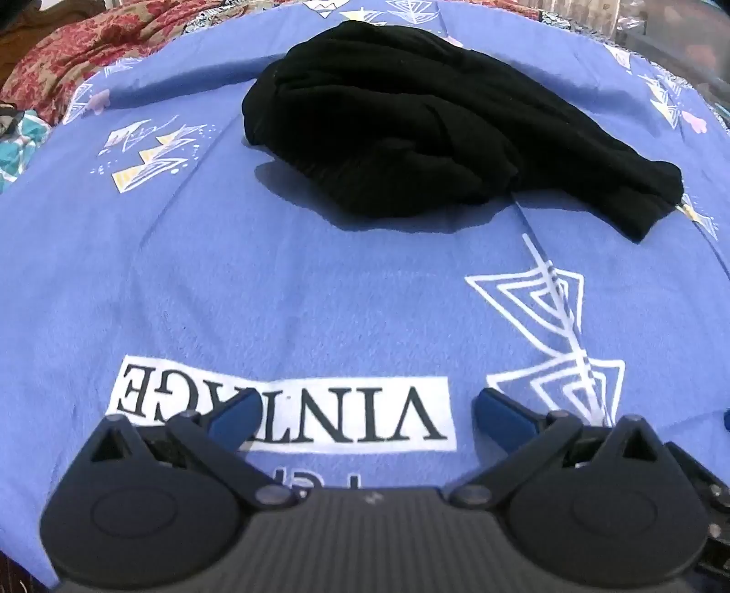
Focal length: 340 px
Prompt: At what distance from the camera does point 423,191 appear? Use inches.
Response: 6.9 inches.

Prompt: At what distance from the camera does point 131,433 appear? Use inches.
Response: 2.8 inches.

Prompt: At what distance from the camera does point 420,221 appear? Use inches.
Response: 7.6 inches.

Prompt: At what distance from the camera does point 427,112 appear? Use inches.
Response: 6.2 inches.

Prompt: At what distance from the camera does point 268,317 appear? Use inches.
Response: 6.0 inches.

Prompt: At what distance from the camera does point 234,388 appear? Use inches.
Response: 5.1 inches.

